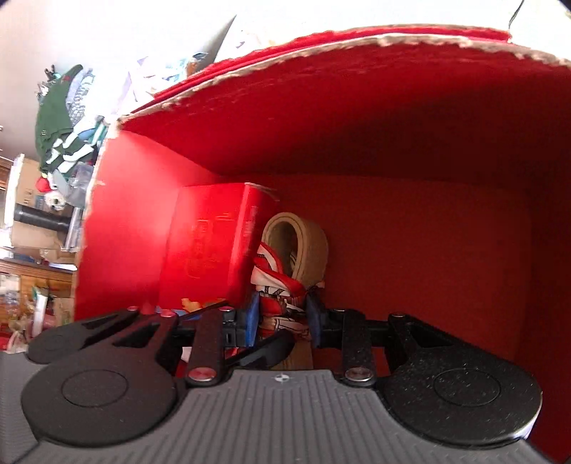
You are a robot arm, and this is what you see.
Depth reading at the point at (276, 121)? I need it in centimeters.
14.9 cm.
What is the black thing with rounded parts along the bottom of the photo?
It's the robot's or hand-held tool's gripper.
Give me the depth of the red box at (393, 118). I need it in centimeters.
11.9 cm.
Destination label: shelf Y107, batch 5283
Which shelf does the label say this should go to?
Shelf Y107
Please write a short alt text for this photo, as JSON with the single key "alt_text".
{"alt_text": "Black gripper fingers around a tan looped item with red and white wrapping inside a red container"}
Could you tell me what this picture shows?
A black gripper reaches into a red-lined container, around a tan looped item with red and white wrapping that sits beside a smaller red box.
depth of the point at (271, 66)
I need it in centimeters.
10.0 cm.
